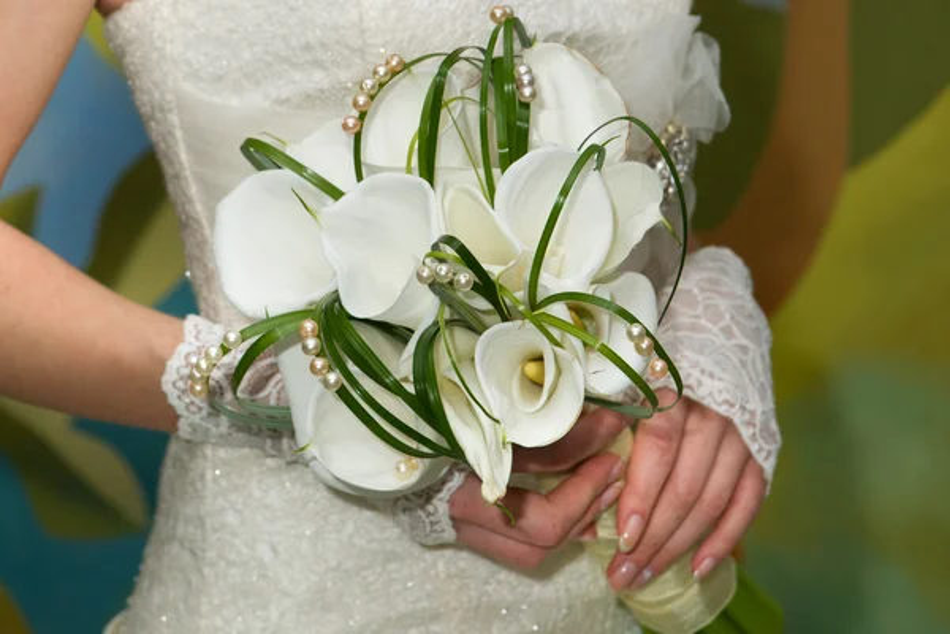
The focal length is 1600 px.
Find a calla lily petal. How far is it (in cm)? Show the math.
Position in the image: (382, 246)
Opposite edges: (380, 317), (383, 175)
Apparent size = √((383 - 380)² + (317 - 175)²) = 142 px
Physical size ≈ 7.1 cm
Depth = focal length × physical size / apparent size = 1600 × 7.1 / 142 = 80.0 cm
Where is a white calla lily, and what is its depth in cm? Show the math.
Position in the image: (349, 433)
Opposite edges: (285, 349), (407, 490)
Apparent size = √((407 - 285)² + (490 - 349)²) = 186 px
Physical size ≈ 9.7 cm
Depth = focal length × physical size / apparent size = 1600 × 9.7 / 186 = 83.4 cm
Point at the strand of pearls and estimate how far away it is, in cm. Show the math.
Position in the image: (372, 91)
Opposite edges: (344, 130), (398, 54)
Apparent size = √((398 - 344)² + (130 - 54)²) = 93 px
Physical size ≈ 4.9 cm
Depth = focal length × physical size / apparent size = 1600 × 4.9 / 93 = 84.3 cm
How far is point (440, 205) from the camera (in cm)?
79.6
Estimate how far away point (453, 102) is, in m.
0.830
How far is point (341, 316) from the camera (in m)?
0.796
